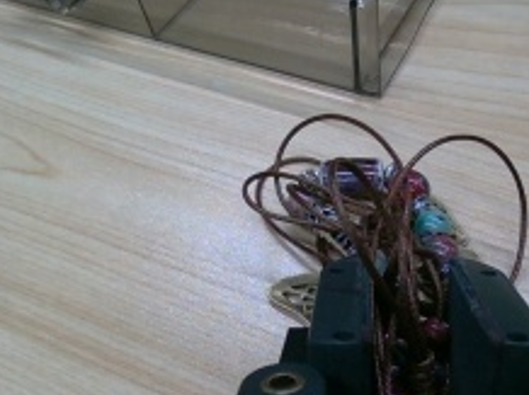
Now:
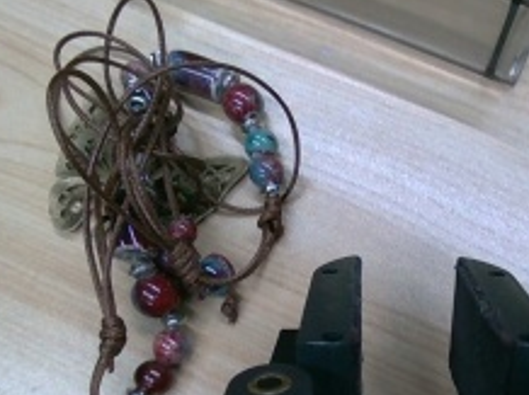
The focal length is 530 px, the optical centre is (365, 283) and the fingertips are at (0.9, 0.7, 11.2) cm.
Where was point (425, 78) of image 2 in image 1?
[302, 96]
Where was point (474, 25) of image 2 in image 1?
[338, 55]
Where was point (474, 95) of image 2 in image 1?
[344, 106]
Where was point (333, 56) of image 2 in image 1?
[223, 85]
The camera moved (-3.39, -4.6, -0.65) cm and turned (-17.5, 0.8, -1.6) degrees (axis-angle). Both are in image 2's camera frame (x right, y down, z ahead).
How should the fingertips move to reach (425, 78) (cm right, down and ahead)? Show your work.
In image 1: (302, 96)
Lens distortion: small
With the camera's turn undone = (302, 96) rotated by (17.5, -0.8, 1.6) degrees = (291, -118)
Shift in y = -118 - 78 = -196 px
Pixels from centre = -118 - 283 = -401 px
Depth = (focal length * move down - pixels from centre * move ahead) / shift = (530 * (-4.6) - (-401) * (-0.65)) / (-196) = (-2438 - 260.65) / (-196) = -2698.65 / (-196) = 13.8 cm
Right of the camera = (x - centre x) * depth / focal length = (425 - 365) * 13.8 / 530 = 1.6 cm
Down from the camera = (y - centre y) * depth / focal length = (78 - 283) * 13.8 / 530 = -5.3 cm
From the fingertips = (right, down, depth) - fingertips = (1.6, -5.3, 13.8) - (0.9, 0.7, 11.2) = (0.7, -6.0, 2.6) cm
Between the fingers? no
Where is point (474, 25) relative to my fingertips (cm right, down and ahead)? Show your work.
In image 1: (338, 55)
Lens distortion: small
With the camera's turn undone = (338, 55) rotated by (17.5, -0.8, 1.6) degrees = (334, -175)
Shift in y = -175 - 25 = -200 px
Pixels from centre = -175 - 283 = -458 px
Depth = (focal length * move down - pixels from centre * move ahead) / shift = (530 * (-4.6) - (-458) * (-0.65)) / (-200) = (-2438 - 297.7) / (-200) = -2735.7 / (-200) = 13.7 cm
Right of the camera = (x - centre x) * depth / focal length = (474 - 365) * 13.7 / 530 = 2.8 cm
Down from the camera = (y - centre y) * depth / focal length = (25 - 283) * 13.7 / 530 = -6.7 cm
From the fingertips = (right, down, depth) - fingertips = (2.8, -6.7, 13.7) - (0.9, 0.7, 11.2) = (1.9, -7.4, 2.5) cm
Between the fingers? no
